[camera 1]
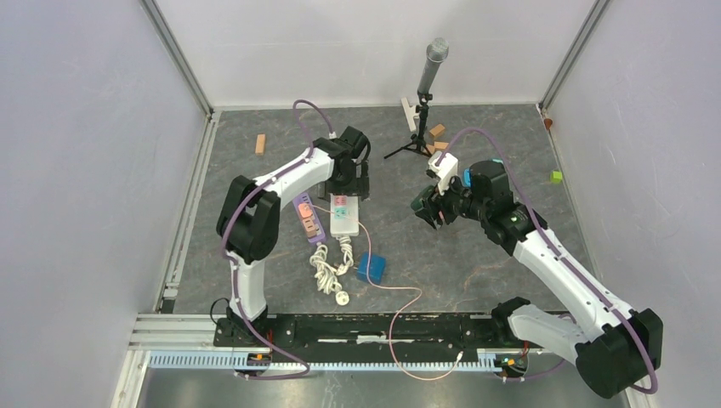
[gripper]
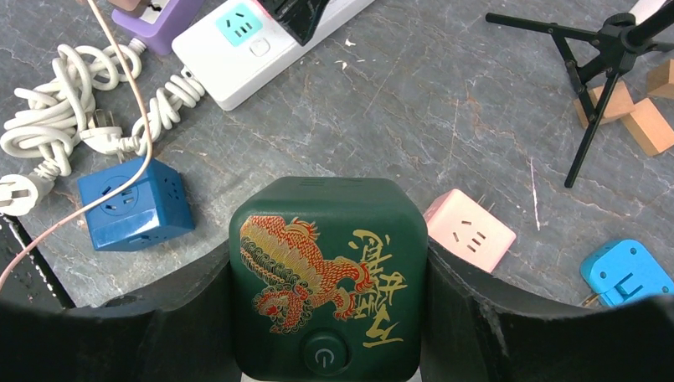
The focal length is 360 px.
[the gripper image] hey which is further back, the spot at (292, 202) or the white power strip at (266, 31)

The white power strip at (266, 31), by depth.

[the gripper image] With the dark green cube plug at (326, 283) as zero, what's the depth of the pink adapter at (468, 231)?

By about 17.2 centimetres.

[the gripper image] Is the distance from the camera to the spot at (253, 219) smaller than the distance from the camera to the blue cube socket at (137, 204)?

yes

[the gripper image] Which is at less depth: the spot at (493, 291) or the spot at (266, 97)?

Looks like the spot at (493, 291).

